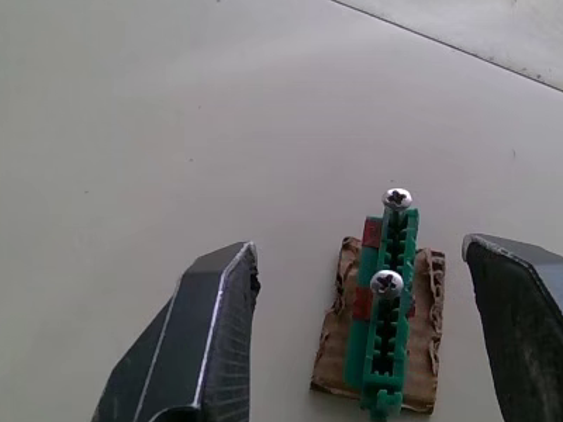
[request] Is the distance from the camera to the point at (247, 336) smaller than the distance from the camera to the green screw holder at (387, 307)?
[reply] Yes
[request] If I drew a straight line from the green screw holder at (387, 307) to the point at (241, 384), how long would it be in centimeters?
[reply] Best guess: 5 centimeters.
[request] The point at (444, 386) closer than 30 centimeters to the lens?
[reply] Yes
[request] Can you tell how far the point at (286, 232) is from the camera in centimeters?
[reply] 15 centimeters, roughly.
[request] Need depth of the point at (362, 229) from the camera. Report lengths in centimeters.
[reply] It's about 15 centimeters away.
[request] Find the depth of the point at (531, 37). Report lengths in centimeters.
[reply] It's about 19 centimeters away.
